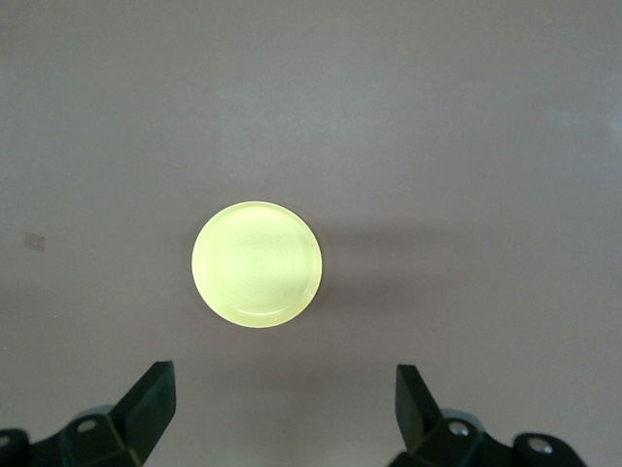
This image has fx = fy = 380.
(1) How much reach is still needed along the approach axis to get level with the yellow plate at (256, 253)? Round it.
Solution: 39 cm
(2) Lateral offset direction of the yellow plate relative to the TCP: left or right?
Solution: left
